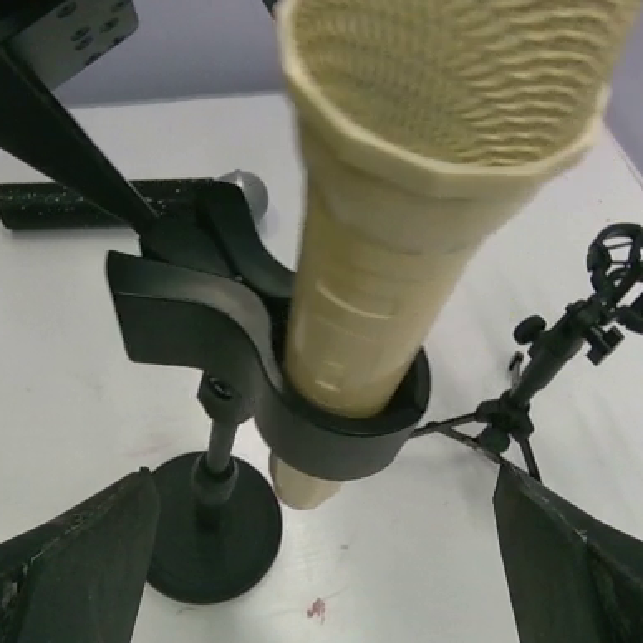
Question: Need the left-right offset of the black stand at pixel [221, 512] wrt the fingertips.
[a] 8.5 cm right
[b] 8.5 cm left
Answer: [b]

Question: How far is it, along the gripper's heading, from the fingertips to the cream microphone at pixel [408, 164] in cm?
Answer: 1.7 cm

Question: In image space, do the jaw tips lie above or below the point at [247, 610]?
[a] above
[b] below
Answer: [a]

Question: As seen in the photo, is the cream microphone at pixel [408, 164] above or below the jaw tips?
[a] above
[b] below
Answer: [a]

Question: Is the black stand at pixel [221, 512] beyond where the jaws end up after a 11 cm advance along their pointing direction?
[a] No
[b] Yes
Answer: [b]

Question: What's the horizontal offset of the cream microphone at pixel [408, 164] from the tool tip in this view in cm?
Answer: 1.5 cm right

